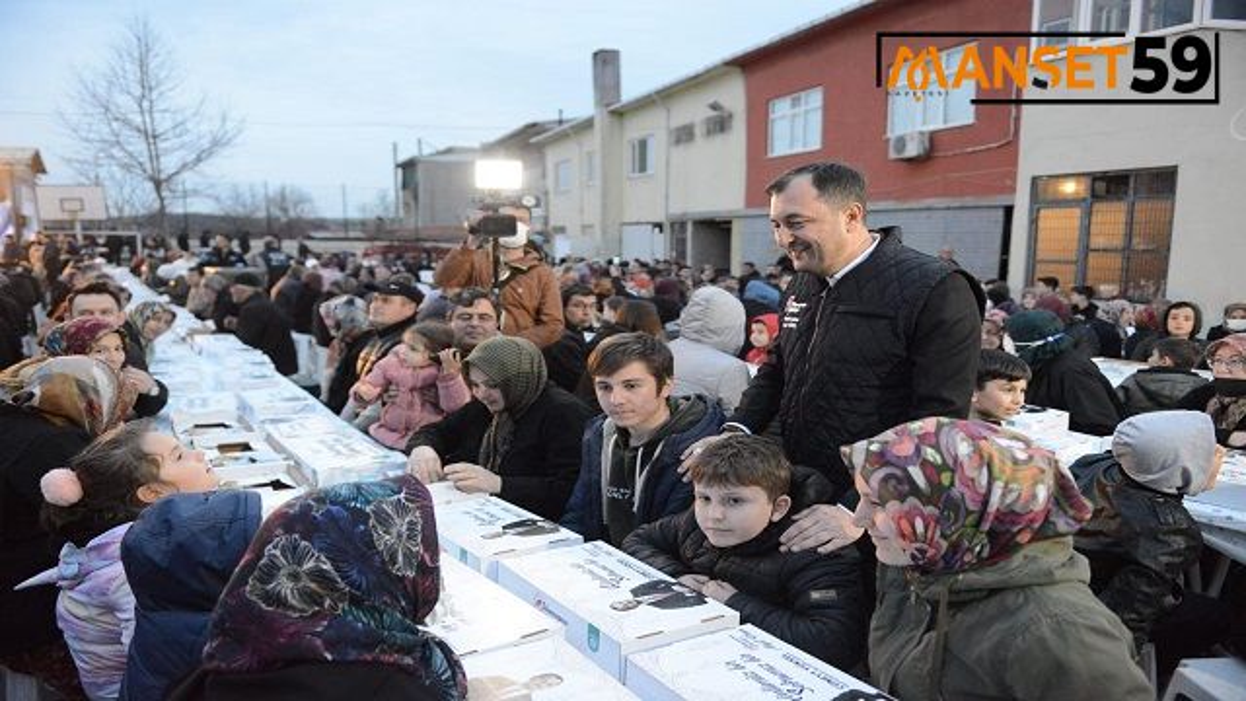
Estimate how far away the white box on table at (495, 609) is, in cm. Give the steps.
Edge pixels: (441, 556), (560, 630)
Physical span ~ 30.4 cm
Span in the image = sqrt((560 - 441)**2 + (630 - 556)**2) = 140 px
Focal length ~ 810 px
Distance = focal length * physical span / span in the image = 810 * 30.4 / 140 = 175.9 cm
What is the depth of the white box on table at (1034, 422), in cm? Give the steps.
Edge pixels: (1007, 421), (1068, 421)
Physical span ~ 29.3 cm
Span in the image = 1068 - 1007 = 61 px
Distance = focal length * physical span / span in the image = 810 * 29.3 / 61 = 389.1 cm
